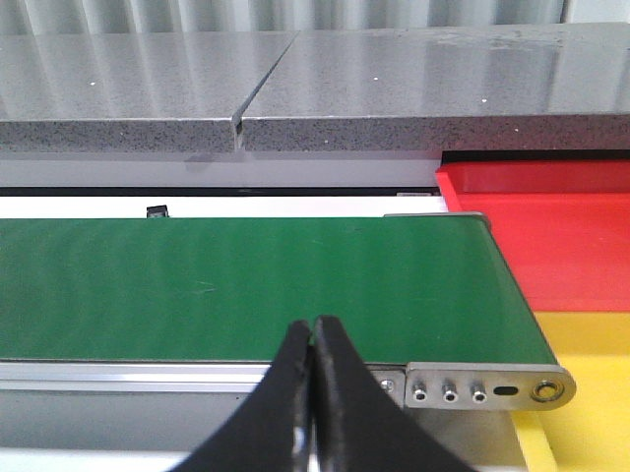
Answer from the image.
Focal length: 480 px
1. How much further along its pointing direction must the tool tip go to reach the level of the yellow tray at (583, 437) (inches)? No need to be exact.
5 in
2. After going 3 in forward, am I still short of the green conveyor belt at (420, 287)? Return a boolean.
true
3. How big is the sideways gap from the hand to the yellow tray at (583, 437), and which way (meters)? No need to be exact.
0.15 m to the right
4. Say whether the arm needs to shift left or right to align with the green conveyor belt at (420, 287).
right
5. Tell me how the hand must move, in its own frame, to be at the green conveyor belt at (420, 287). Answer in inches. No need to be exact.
2 in to the right; 3 in down; 7 in forward
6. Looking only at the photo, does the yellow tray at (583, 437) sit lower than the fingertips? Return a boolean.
true
